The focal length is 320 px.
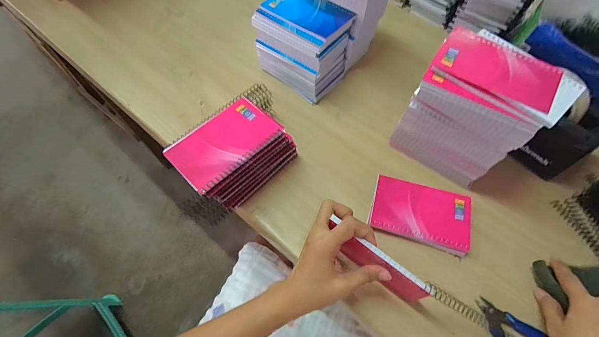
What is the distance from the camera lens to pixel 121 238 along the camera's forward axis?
4.764 ft

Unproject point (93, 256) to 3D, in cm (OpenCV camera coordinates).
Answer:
(-92.4, 39.5, 141.5)

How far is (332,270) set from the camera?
1.122ft

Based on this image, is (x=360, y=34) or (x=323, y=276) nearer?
(x=323, y=276)

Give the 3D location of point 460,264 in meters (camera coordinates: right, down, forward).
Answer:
(0.213, 0.128, 0.418)

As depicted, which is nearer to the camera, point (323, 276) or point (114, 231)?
point (323, 276)

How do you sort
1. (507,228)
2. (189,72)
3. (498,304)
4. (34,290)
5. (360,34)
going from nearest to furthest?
(498,304) < (507,228) < (360,34) < (189,72) < (34,290)

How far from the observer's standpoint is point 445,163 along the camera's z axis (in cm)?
46.3

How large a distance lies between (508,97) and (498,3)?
319mm

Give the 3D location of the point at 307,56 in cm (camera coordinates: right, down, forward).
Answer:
(1.3, -17.3, 49.0)

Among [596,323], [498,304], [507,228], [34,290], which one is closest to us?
[596,323]

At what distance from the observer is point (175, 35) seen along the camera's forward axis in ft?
2.168

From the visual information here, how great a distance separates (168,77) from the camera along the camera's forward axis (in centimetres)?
59.9

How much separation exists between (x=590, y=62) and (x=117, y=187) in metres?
1.776

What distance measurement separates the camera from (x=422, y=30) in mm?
639

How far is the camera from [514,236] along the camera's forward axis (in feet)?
1.423

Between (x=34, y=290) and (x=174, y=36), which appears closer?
(x=174, y=36)

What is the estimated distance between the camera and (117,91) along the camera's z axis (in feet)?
1.964

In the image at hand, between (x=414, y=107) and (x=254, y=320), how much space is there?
0.330 meters

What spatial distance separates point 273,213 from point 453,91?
0.277 metres

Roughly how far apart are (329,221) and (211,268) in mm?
1114

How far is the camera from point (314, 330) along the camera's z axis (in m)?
0.560

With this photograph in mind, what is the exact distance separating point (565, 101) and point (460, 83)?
0.349ft
